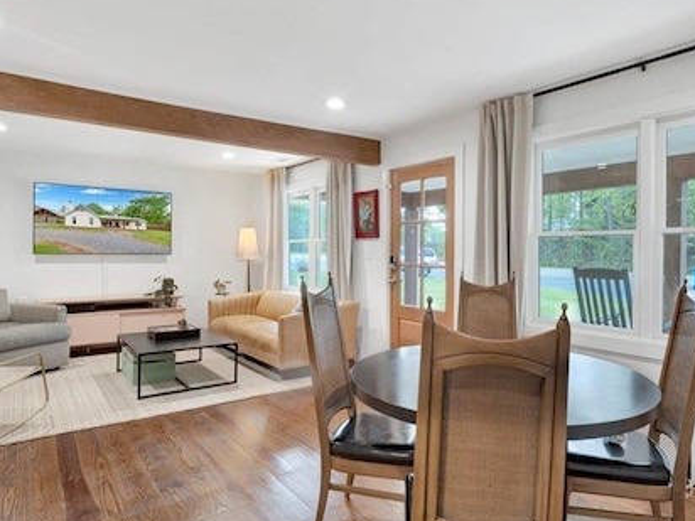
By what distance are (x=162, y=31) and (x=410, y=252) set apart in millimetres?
2678

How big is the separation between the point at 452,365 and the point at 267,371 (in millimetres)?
3957

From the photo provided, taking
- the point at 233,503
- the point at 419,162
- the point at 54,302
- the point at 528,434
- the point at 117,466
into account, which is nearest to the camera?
the point at 528,434

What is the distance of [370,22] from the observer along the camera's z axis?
2.40 m

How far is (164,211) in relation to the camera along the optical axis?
6594mm

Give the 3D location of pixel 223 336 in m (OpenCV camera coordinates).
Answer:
(-1.25, 0.78, 5.22)

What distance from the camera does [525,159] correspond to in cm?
322

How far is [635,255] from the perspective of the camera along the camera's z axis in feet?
8.97

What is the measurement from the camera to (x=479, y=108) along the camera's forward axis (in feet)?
12.0

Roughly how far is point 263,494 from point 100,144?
14.6ft

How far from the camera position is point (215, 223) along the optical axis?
703 centimetres

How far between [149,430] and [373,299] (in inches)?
92.1

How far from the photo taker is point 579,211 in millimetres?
3095

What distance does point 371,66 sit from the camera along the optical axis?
9.82ft

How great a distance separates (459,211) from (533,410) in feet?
9.59

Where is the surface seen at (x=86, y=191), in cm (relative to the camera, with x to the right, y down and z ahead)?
(-305, -83, 617)

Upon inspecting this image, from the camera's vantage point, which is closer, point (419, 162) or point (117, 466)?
point (117, 466)

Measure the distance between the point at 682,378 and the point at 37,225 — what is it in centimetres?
642

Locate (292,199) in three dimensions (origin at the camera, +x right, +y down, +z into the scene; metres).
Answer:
(-0.70, -0.82, 6.61)

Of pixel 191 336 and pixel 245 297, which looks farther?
pixel 245 297

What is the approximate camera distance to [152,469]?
2806 mm

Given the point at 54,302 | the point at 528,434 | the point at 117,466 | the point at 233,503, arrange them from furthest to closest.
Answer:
1. the point at 54,302
2. the point at 117,466
3. the point at 233,503
4. the point at 528,434

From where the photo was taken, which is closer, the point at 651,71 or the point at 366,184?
the point at 651,71
